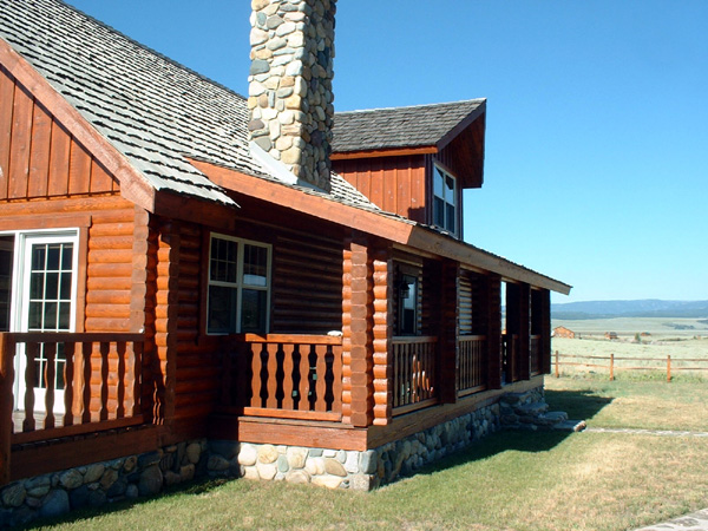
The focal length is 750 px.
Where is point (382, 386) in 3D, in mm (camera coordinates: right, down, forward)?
(334, 1399, 8633)

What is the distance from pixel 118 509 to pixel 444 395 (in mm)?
5102

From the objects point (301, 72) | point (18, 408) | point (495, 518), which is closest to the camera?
point (495, 518)

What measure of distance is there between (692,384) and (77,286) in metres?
21.4

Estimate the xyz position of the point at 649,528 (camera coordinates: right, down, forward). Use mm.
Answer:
(2881, 2559, 7277)

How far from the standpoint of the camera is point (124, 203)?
28.2 ft

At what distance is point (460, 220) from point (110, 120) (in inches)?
428

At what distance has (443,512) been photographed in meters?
7.68

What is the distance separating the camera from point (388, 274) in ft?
28.5

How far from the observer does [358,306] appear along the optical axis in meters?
8.55

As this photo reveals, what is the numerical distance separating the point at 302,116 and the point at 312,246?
80.4 inches

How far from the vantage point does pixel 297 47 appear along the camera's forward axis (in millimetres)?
11484

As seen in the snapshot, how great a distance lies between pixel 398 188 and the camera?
1595 cm

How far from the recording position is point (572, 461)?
34.5 ft

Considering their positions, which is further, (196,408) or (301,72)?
(301,72)

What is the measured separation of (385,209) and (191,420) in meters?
8.13

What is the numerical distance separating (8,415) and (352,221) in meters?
3.93

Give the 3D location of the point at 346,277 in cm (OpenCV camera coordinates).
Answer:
(-9, 14, 873)

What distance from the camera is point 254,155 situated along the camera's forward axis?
461 inches

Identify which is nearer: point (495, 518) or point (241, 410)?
point (495, 518)

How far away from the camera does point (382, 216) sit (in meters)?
8.12

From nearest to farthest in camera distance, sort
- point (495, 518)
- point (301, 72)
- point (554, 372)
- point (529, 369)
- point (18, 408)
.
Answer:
point (495, 518) < point (18, 408) < point (301, 72) < point (529, 369) < point (554, 372)

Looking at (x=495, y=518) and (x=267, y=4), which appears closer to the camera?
(x=495, y=518)
